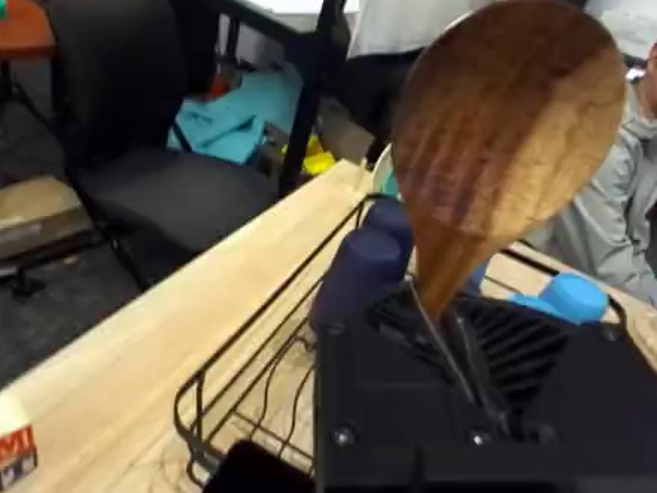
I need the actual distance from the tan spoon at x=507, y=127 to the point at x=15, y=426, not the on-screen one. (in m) 0.345 m
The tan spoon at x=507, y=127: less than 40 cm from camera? Yes
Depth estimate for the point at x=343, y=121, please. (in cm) 207.8 cm
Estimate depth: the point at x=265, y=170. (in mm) 2051 mm
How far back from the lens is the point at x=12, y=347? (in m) 1.455 m
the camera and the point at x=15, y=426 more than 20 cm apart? Yes
